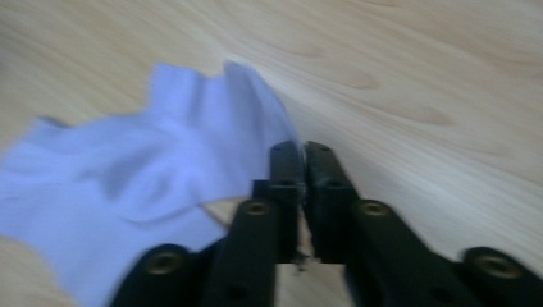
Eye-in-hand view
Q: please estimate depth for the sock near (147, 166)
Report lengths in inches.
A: 6.9 inches
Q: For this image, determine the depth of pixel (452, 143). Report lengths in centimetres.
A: 16.7 centimetres
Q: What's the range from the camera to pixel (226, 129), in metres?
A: 0.179 metres
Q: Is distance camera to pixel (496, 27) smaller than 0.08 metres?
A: no
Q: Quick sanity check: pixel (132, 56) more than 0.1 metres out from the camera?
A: yes
